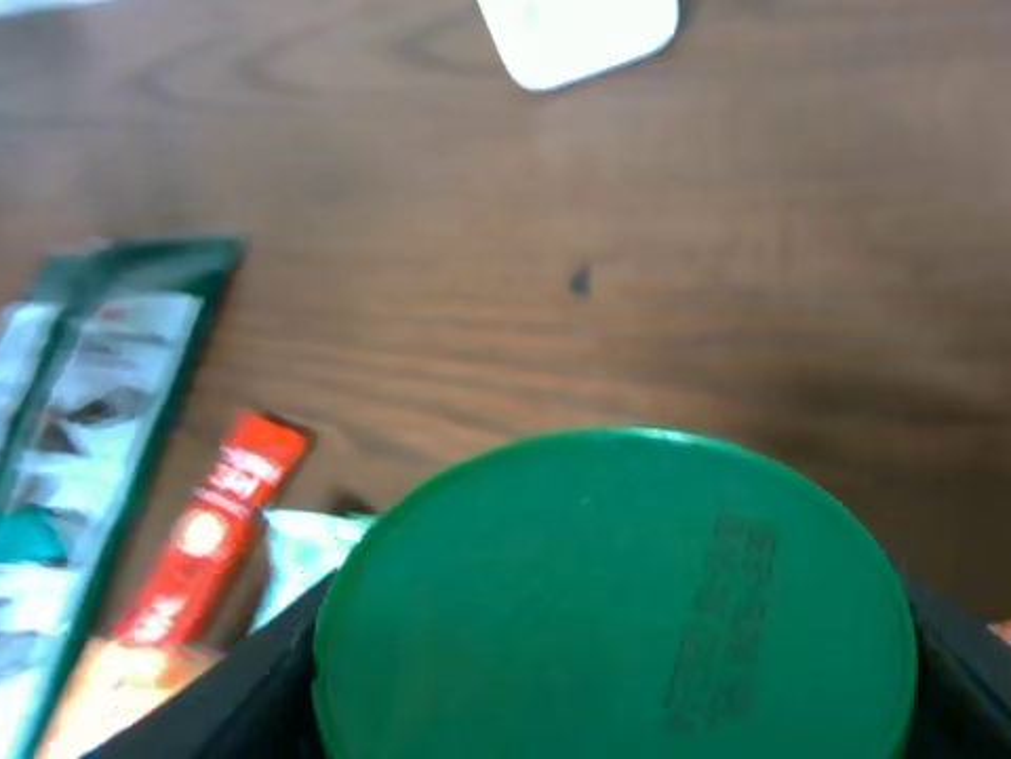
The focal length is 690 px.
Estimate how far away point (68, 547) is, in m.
0.28
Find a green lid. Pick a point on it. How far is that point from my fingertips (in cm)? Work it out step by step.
Where the fingertips would meet: pixel (598, 627), depth: about 9.5 cm
Green lid: pixel (618, 599), depth: about 7.4 cm
Ahead = object depth - fingertip depth = 7.4 - 9.5 = -2.1 cm
Right of the fingertips: about 0.2 cm
Down from the fingertips: about -1.1 cm
Straight-line distance = sqrt(ahead^2 + right^2 + down^2) = sqrt((-2.1)^2 + 0.2^2 + (-1.1)^2) = 2.4 cm
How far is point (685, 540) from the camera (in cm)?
7.9
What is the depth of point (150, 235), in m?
0.38
